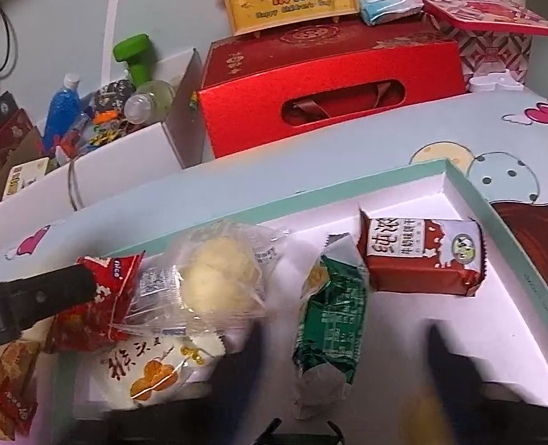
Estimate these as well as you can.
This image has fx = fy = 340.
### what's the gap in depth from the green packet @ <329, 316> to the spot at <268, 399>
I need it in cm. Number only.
3.4

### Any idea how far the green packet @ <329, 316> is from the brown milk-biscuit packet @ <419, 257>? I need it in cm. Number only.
7.0

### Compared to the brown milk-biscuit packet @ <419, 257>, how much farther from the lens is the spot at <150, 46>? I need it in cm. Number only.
38.7

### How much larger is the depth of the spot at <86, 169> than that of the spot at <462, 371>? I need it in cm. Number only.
29.8

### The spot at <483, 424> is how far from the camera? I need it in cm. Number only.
5.2

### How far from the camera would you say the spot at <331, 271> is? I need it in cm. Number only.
14.0

